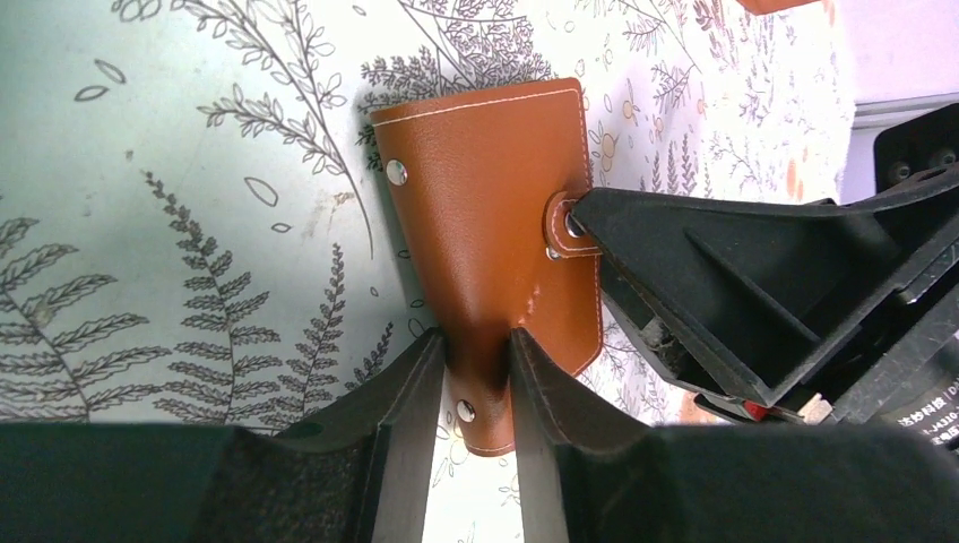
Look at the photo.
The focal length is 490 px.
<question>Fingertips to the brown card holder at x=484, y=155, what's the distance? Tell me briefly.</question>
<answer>I estimate 5.4 cm.</answer>
